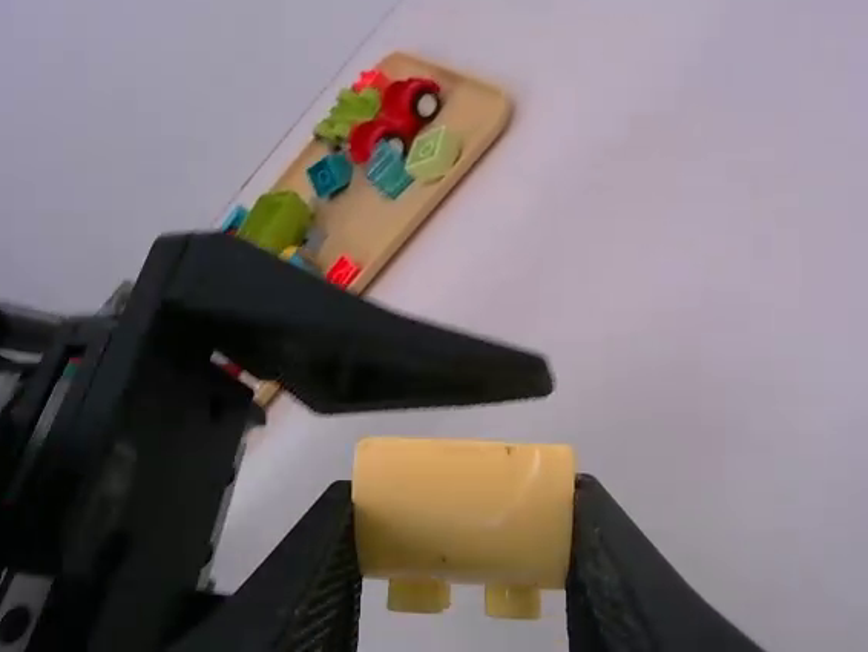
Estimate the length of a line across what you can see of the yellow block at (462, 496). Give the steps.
Actual size ≈ 2.1 cm
Edge pixels: (458, 584), (466, 441)
Size in pixels = √((466 − 458)² + (584 − 441)²) = 143 px
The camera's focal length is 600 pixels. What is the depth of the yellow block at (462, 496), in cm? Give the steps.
Depth = focal length × actual size ÷ size in pixels = 600 × 2.1 ÷ 143 = 8.8 cm
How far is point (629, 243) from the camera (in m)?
0.320
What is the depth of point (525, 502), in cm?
8.4
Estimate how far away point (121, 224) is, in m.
0.695
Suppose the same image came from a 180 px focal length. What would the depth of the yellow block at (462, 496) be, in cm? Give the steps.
Depth = focal length × actual size ÷ size in pixels = 180 × 2.1 ÷ 143 = 2.6 cm
